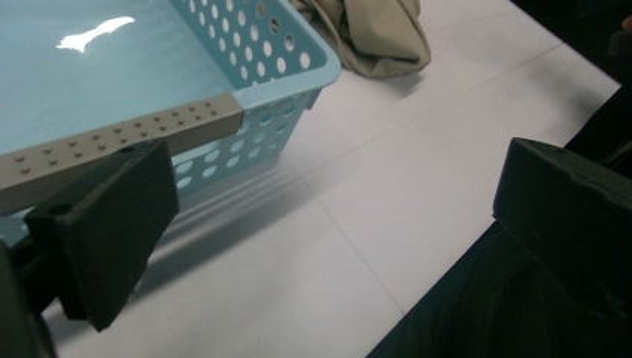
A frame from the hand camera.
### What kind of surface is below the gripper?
It is a pale, smooth surface with thin straight seams.

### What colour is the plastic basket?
Light blue

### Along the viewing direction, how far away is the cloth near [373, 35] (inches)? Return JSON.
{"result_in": 11.1}

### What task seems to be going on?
Possibly putting laundry into a basket

